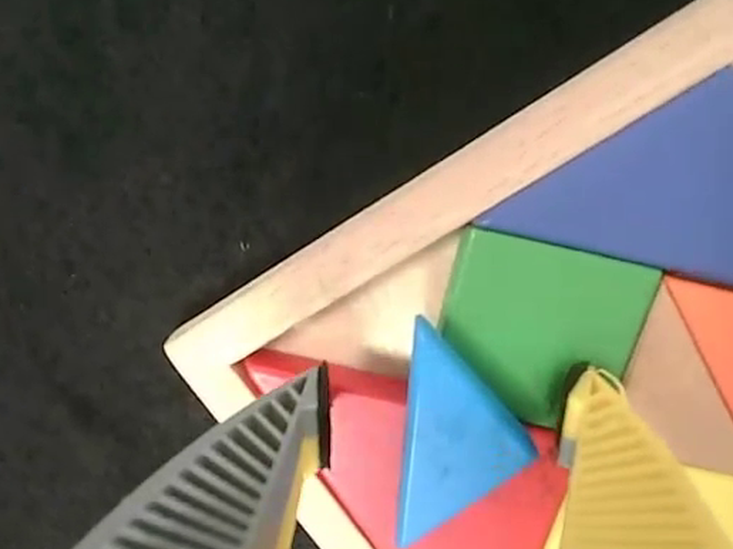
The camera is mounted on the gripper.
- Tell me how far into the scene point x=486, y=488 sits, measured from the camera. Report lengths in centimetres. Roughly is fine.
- 12 cm.
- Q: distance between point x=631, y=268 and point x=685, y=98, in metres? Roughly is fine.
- 0.03 m.
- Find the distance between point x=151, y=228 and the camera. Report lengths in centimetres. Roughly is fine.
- 12 cm.
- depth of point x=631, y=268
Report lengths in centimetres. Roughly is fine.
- 12 cm.
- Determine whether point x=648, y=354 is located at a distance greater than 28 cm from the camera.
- No.
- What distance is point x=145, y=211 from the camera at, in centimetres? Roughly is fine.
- 12 cm.
